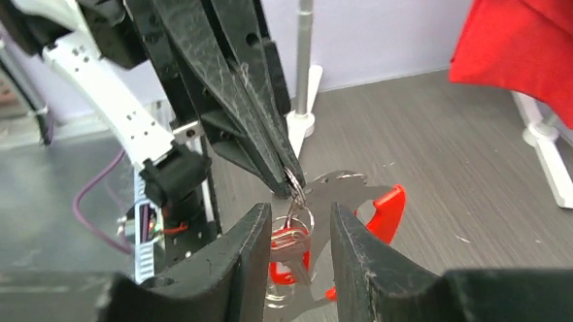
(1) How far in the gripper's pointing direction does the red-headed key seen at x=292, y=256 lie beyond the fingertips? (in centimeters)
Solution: 0.8 centimeters
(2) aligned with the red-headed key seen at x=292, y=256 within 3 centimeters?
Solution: No
